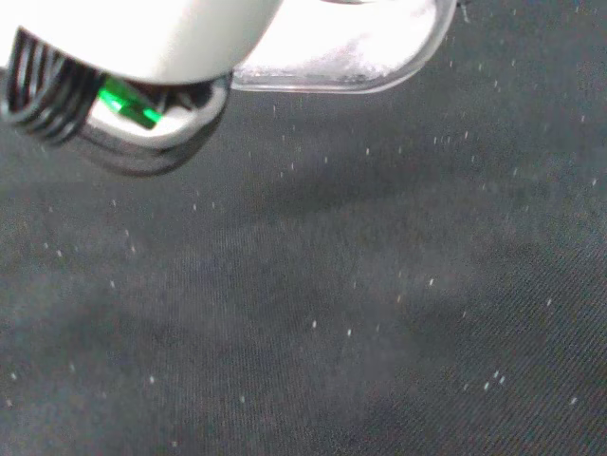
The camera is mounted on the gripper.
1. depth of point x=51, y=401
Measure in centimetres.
about 13.1 centimetres
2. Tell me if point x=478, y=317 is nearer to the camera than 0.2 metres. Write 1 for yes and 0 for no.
1
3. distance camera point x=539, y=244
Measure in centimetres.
about 13.7 centimetres
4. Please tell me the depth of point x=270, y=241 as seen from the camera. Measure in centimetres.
about 15.6 centimetres
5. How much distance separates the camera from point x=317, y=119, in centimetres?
about 19.7 centimetres
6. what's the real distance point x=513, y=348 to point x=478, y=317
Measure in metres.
about 0.010 metres
